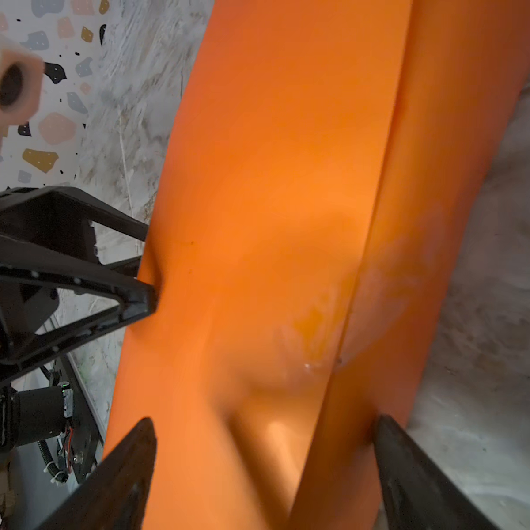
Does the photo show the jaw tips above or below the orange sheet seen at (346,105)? below
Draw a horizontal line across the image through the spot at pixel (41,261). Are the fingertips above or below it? below
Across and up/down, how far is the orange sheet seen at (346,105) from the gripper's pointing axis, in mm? right 21 and up 87
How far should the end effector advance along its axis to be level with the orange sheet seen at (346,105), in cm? 2.8
